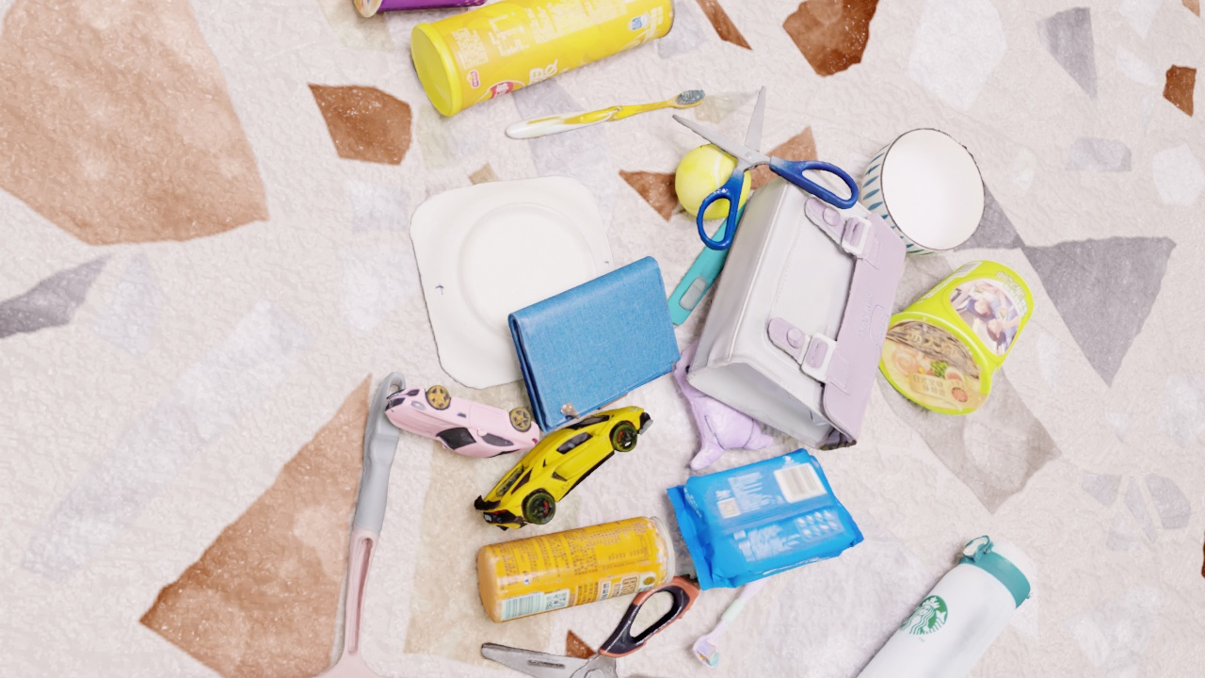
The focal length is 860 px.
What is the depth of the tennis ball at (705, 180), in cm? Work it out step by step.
Endpoints: (711, 143), (711, 220)
True span: about 6.6 cm
Span in pixels = 220 - 143 = 77 px
Distance from the camera = focal length * true span / span in pixels = 860 * 6.6 / 77 = 73.7 cm
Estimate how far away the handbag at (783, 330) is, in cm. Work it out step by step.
Endpoints: (857, 204), (781, 433)
True span: about 20.1 cm
Span in pixels = sqrt((857 - 781)^2 + (433 - 204)^2) = 241 px
Distance from the camera = focal length * true span / span in pixels = 860 * 20.1 / 241 = 71.7 cm
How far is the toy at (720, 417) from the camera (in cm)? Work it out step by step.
Endpoints: (687, 347), (769, 447)
True span: about 10.9 cm
Span in pixels = sqrt((769 - 687)^2 + (447 - 347)^2) = 129 px
Distance from the camera = focal length * true span / span in pixels = 860 * 10.9 / 129 = 72.7 cm
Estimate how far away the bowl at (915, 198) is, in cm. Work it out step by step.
Endpoints: (921, 128), (921, 254)
True span: about 11.9 cm
Span in pixels = 254 - 128 = 126 px
Distance from the camera = focal length * true span / span in pixels = 860 * 11.9 / 126 = 81.2 cm
